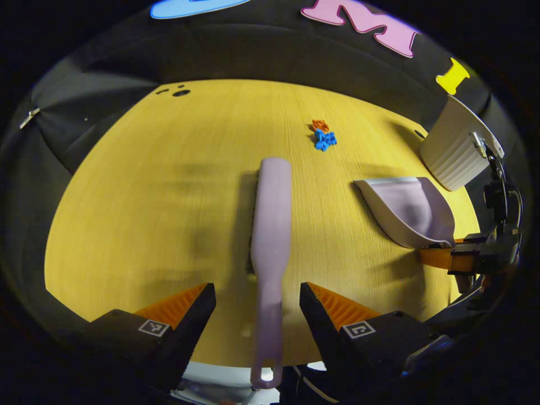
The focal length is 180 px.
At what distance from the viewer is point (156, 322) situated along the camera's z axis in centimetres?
5.7

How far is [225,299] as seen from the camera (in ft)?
0.518

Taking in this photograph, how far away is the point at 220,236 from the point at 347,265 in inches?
6.27

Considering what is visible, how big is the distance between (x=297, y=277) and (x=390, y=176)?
281 millimetres

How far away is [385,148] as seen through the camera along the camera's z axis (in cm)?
35.1

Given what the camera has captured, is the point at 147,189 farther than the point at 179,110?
No

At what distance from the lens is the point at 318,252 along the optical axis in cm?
20.1

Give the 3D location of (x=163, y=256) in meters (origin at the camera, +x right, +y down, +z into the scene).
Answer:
(-0.121, 0.070, 0.170)

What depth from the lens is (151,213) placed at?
0.641 ft

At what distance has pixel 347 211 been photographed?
0.239 metres

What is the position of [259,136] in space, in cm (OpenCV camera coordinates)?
(-1.7, -13.2, 29.8)

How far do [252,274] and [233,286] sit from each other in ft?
0.083

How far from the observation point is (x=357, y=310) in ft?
0.279

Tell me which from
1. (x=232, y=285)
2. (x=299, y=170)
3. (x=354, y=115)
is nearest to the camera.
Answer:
(x=232, y=285)

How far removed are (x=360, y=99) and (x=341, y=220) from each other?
1.953 feet

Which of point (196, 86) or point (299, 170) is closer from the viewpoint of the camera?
point (299, 170)

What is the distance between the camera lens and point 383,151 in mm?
341
